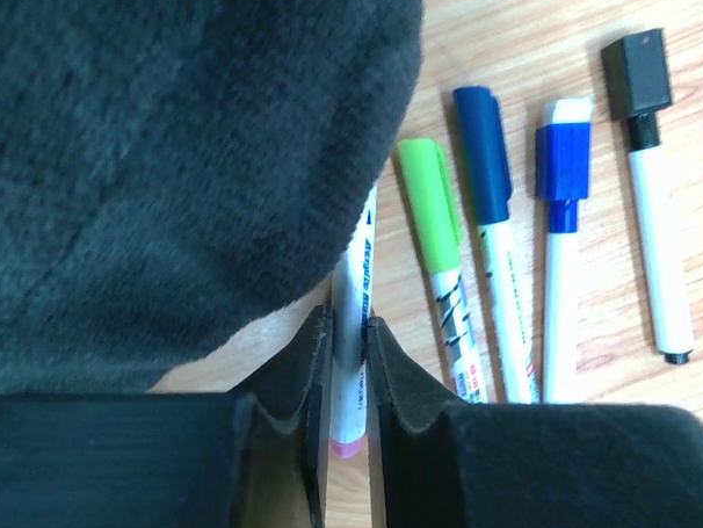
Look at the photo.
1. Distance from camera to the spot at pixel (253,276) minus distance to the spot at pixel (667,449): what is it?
Around 4.7cm deeper.
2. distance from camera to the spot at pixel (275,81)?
Around 6.3cm.
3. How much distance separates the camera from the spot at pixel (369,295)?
Estimated at 14.3cm.
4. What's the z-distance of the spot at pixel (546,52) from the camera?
I'd say 14.2cm.
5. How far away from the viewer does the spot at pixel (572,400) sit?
15.1cm from the camera.
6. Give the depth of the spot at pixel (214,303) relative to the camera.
The camera is 8.2cm from the spot at pixel (214,303).
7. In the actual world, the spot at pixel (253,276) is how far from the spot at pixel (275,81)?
My estimate is 3.2cm.
